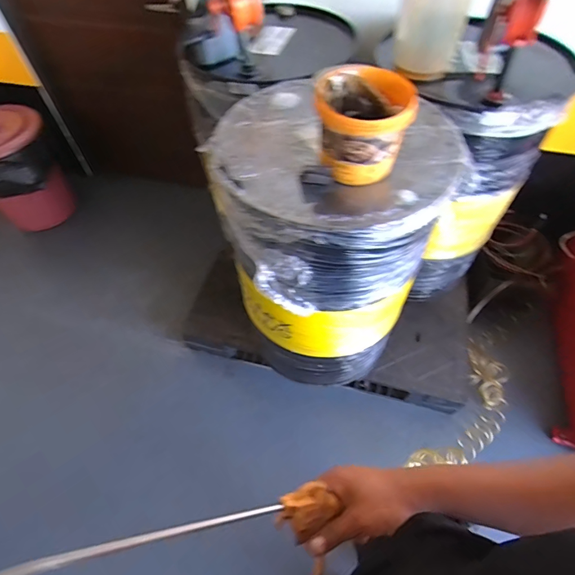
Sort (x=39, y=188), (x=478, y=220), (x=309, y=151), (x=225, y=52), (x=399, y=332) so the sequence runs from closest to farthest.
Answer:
1. (x=309, y=151)
2. (x=225, y=52)
3. (x=478, y=220)
4. (x=399, y=332)
5. (x=39, y=188)

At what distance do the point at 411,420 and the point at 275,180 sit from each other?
3.735 ft

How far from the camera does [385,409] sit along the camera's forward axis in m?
1.438

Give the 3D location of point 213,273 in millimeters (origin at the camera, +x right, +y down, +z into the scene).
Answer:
(-322, -62, 1563)

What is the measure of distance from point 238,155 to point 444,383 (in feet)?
3.404

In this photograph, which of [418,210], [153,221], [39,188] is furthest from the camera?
[153,221]

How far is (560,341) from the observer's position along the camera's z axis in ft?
4.574

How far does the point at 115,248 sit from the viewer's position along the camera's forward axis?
2439 millimetres

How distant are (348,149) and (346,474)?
55.6 centimetres

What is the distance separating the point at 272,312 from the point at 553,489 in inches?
29.68

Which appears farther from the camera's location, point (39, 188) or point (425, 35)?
point (39, 188)

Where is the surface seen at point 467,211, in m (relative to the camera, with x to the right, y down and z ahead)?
(0.595, -0.250, 1.188)

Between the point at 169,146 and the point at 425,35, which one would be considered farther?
the point at 169,146

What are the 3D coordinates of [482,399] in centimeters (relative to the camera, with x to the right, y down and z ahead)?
(76.8, 44.2, 141.5)

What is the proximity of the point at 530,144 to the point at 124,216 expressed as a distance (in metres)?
2.246

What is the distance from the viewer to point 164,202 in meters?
2.388

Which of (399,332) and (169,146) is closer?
(399,332)

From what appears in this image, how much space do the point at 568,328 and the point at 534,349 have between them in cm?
14.1

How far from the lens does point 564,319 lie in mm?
1400

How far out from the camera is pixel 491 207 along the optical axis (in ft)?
3.920

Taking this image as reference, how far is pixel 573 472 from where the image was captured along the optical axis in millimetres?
355

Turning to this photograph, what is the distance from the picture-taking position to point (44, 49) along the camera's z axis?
1.765 m

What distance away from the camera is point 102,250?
241.7 centimetres
